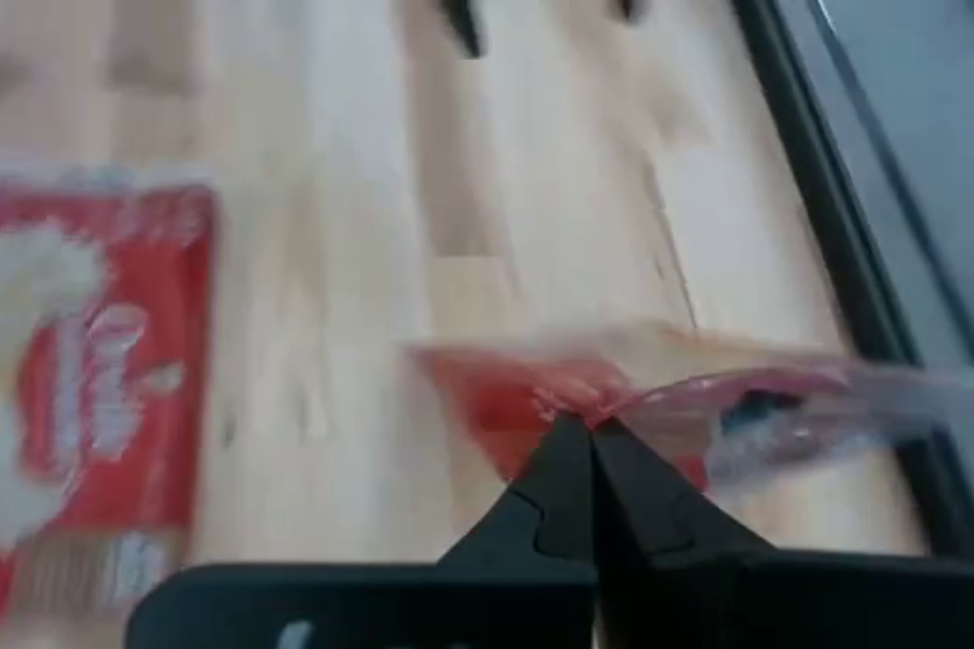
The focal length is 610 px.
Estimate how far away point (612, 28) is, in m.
0.364
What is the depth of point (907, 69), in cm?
192.6
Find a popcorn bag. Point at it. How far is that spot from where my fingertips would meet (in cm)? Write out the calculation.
Where the fingertips would meet: pixel (577, 442), depth ≈ 10.9 cm
Popcorn bag: pixel (64, 269), depth ≈ 22.6 cm
Ahead = object depth − fingertip depth = 22.6 − 10.9 = 11.7 cm
Right of the fingertips ≈ -18.2 cm
Down from the fingertips ≈ -4.5 cm
Total distance = √(ahead² + right² + down²) = √(11.7² + (-18.2)² + (-4.5)²) = 22.1 cm
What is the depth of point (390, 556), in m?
0.222
